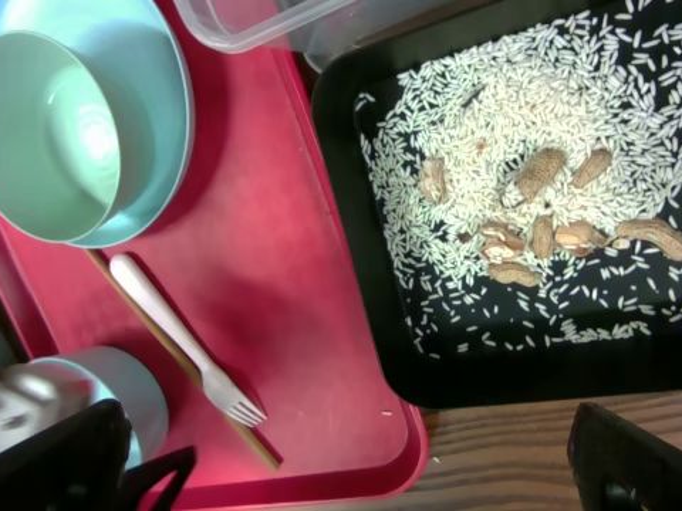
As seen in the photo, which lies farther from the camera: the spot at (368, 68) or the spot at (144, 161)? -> spot at (144, 161)
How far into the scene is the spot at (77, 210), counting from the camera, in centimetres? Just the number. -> 31.2
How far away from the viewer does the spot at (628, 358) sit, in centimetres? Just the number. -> 23.8
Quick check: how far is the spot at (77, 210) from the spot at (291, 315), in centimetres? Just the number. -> 16.2
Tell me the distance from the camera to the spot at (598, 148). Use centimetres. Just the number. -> 22.0
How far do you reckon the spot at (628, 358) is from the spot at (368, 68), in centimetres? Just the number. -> 20.2
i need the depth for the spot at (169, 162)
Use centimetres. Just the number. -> 28.8
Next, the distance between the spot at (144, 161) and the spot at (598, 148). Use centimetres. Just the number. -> 25.0
